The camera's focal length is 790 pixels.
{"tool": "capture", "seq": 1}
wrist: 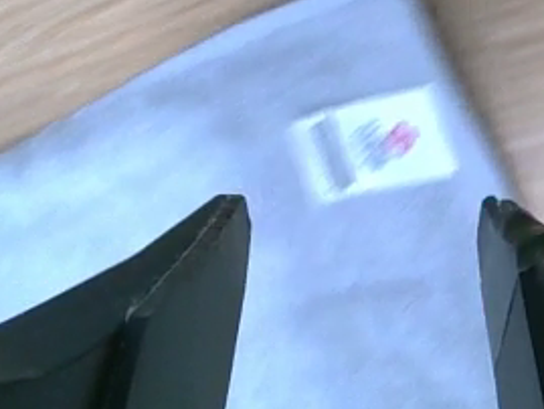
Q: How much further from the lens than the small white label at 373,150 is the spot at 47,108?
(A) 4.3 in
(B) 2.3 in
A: (B)
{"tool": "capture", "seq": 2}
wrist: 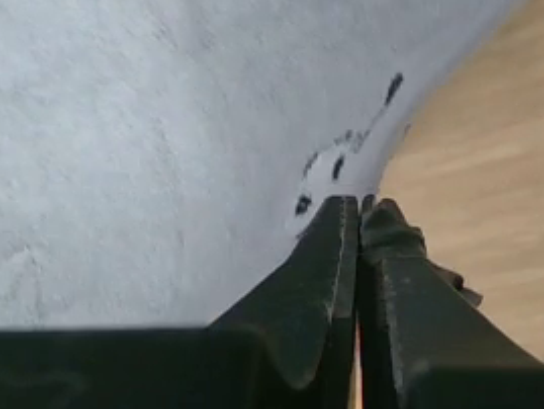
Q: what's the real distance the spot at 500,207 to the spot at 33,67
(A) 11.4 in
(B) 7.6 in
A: (B)
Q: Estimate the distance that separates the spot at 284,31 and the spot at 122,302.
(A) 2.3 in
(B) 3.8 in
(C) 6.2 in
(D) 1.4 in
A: (C)
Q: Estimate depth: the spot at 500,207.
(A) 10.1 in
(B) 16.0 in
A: (A)
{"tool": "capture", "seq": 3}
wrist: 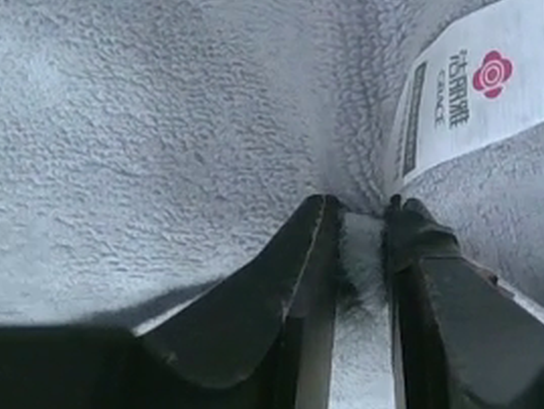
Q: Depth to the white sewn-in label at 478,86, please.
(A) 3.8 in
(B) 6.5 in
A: (B)
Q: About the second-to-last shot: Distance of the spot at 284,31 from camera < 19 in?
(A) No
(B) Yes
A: (B)
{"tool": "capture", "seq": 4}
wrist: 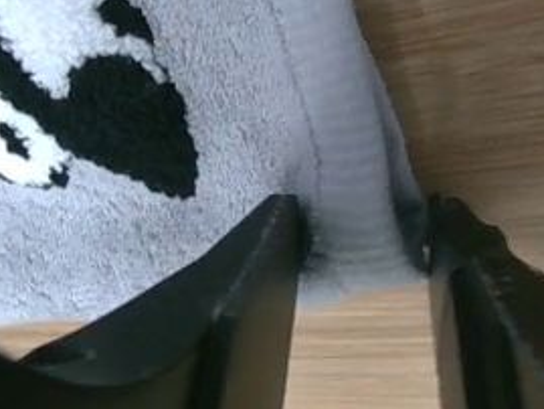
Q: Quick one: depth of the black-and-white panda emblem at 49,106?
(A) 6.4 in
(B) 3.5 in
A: (A)
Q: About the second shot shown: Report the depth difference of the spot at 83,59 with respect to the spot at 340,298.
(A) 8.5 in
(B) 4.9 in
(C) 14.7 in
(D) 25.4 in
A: (A)
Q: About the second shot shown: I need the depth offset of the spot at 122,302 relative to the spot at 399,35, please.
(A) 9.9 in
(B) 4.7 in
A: (B)
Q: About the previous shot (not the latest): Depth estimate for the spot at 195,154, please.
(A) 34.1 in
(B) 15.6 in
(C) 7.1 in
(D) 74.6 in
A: (C)
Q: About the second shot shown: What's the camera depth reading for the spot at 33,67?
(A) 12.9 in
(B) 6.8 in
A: (A)
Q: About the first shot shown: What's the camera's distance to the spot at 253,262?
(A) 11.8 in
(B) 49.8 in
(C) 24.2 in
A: (A)
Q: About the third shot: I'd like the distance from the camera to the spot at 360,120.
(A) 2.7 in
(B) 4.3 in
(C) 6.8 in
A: (C)
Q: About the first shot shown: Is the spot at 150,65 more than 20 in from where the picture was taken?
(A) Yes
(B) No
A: (B)
